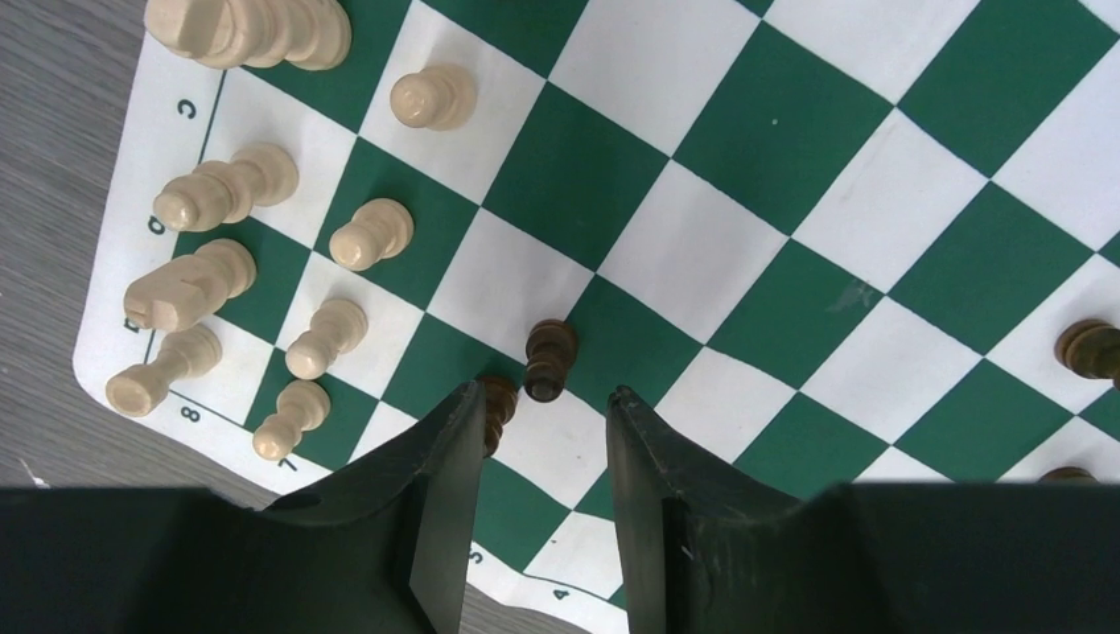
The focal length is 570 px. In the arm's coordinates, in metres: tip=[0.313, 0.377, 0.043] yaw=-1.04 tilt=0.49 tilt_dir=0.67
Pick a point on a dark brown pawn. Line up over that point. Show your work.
Dark brown pawn: at (554, 342)
Where the gripper would land: (541, 390)
Offset right in the picture ≈ 0.002 m
Offset up in the picture ≈ 0.008 m
Picture right, in the arm's axes = (cos(yaw), sin(yaw)) = (cos(-1.04), sin(-1.04)) = (0.506, -0.862)
Picture up, in the arm's axes = (-sin(yaw), cos(yaw)) = (0.862, 0.506)
Move = offset right × picture right + offset up × picture up = 0.002 × (0.506, -0.862) + 0.008 × (0.862, 0.506) = (0.008, 0.002) m
Target = tip + move = (0.313, 0.377) + (0.008, 0.002) = (0.321, 0.379) m
Length of the move = √(0.008² + 0.002²) = 0.008 m
Lined up already (within 0.02 m)? 0.008 < 0.02, so yes
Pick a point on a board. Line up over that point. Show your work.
Board: at (787, 185)
Where the gripper would land: (541, 390)
Offset right in the picture ≈ 0.063 m
Offset up in the picture ≈ 0.051 m
Picture right, in the arm's axes = (cos(yaw), sin(yaw)) = (cos(-1.04), sin(-1.04)) = (0.506, -0.862)
Picture up, in the arm's axes = (-sin(yaw), cos(yaw)) = (0.862, 0.506)
Move = offset right × picture right + offset up × picture up = 0.063 × (0.506, -0.862) + 0.051 × (0.862, 0.506) = (0.076, -0.029) m
Target = tip + move = (0.313, 0.377) + (0.076, -0.029) = (0.389, 0.348) m
Length of the move = √(0.076² + (-0.029)²) = 0.081 m
Lined up already (within 0.02 m)? 0.081 ≥ 0.02, so no
